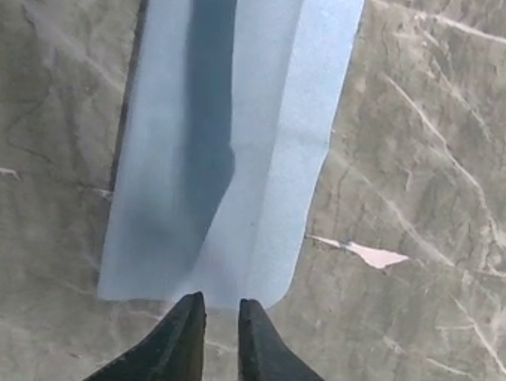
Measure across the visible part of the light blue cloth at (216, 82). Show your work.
Physical span ≈ 6.2 cm
Endpoints: (137, 69), (336, 104)
Span in pixels = √((336 − 137)² + (104 − 69)²) = 202 px
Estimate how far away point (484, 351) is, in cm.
23.3
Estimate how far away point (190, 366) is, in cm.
11.8
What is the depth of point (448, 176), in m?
0.206
